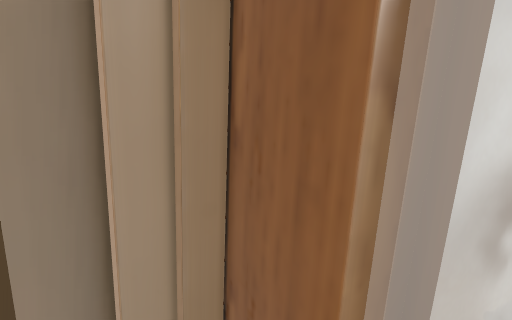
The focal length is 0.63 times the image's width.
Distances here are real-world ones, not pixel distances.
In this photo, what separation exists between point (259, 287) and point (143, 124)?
0.350 ft

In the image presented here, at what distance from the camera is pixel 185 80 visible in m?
0.168

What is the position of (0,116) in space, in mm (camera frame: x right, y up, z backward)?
(-132, 22, -168)

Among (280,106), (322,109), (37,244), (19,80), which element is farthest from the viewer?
(37,244)

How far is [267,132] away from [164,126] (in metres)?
0.062

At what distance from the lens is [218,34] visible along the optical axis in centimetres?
17.1

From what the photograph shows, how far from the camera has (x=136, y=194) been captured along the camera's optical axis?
0.181 m

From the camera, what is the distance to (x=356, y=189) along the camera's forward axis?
0.109 m

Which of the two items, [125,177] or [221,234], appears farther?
[221,234]

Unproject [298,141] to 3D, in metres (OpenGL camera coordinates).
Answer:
(0.017, 0.008, -0.133)

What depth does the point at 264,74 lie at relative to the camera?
15.1 centimetres

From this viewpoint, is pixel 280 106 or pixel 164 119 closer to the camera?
pixel 280 106

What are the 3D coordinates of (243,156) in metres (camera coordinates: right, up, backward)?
(-0.007, 0.002, -0.177)

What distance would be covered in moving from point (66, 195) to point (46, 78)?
67 mm

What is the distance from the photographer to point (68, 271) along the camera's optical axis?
20.3 cm

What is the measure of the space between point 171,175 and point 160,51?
6.8cm

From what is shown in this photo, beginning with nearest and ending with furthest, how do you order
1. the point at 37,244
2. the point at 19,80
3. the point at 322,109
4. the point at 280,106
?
the point at 322,109 → the point at 280,106 → the point at 19,80 → the point at 37,244

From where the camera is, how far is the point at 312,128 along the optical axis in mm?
124

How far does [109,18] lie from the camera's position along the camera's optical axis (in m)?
0.155

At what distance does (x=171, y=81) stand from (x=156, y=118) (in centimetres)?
2.2

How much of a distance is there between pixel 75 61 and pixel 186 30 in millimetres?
67

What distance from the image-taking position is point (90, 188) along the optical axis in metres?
0.198

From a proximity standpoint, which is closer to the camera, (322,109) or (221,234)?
(322,109)
